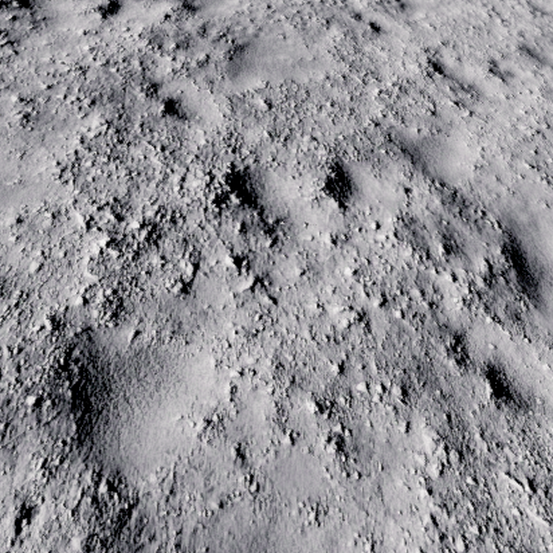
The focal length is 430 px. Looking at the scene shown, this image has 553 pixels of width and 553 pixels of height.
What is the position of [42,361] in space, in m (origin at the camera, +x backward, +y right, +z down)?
(-2.95, -1.58, 0.56)

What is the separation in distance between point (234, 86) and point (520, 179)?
3.58 m

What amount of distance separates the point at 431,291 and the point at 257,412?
1913 millimetres

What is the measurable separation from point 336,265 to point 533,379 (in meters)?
1.82

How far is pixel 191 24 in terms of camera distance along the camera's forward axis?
18.4 ft

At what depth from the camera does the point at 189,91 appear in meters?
4.78

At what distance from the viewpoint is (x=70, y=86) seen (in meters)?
4.45

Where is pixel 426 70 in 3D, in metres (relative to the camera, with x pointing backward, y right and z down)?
(-6.10, 2.22, -3.07)

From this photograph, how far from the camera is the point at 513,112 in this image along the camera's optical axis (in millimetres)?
5808

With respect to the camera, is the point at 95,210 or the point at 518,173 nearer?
the point at 95,210

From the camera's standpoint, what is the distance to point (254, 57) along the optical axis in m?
5.45

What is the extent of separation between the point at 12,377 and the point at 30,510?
2.60ft

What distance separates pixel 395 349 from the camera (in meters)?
3.53

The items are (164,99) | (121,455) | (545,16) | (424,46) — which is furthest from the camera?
(545,16)

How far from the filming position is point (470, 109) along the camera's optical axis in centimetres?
568

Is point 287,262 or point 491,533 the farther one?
point 287,262

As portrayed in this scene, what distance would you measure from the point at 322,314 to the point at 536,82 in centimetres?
568

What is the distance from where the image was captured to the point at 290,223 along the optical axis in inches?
158

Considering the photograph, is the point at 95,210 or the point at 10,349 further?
the point at 95,210

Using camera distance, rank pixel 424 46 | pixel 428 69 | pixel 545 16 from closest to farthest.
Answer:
pixel 428 69
pixel 424 46
pixel 545 16

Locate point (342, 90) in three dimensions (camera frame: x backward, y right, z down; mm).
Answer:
(-5419, 874, -2461)

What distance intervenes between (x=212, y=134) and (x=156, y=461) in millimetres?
3131

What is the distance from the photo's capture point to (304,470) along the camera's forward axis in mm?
2945
